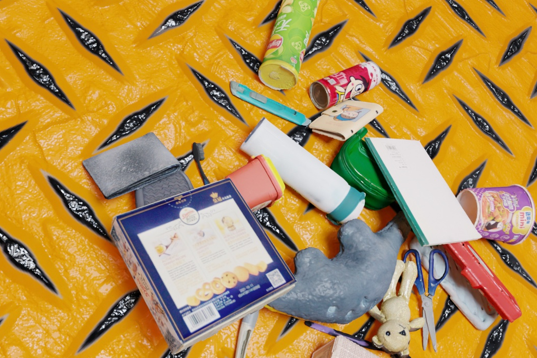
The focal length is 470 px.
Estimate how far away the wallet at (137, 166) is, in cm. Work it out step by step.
Edges: (93, 181), (168, 150)
Actual size parallel to the image plane ≈ 12.0 cm
Size in the image = √((168 - 93)² + (181 - 150)²) = 81 px
Depth = focal length · actual size / size in the image = 470 · 12.0 / 81 = 69.6 cm
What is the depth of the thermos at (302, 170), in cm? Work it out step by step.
Edges: (250, 133), (359, 215)
Actual size parallel to the image plane ≈ 22.6 cm
Size in the image = √((359 - 250)² + (215 - 133)²) = 136 px
Depth = focal length · actual size / size in the image = 470 · 22.6 / 136 = 78.1 cm
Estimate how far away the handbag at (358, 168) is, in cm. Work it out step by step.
Edges: (348, 138), (377, 210)
Actual size parallel to the image plane ≈ 13.5 cm
Size in the image = √((377 - 348)² + (210 - 138)²) = 78 px
Depth = focal length · actual size / size in the image = 470 · 13.5 / 78 = 81.3 cm
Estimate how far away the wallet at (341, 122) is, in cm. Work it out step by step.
Edges: (308, 126), (383, 109)
Actual size parallel to the image plane ≈ 13.6 cm
Size in the image = √((383 - 308)² + (126 - 109)²) = 77 px
Depth = focal length · actual size / size in the image = 470 · 13.6 / 77 = 83.0 cm
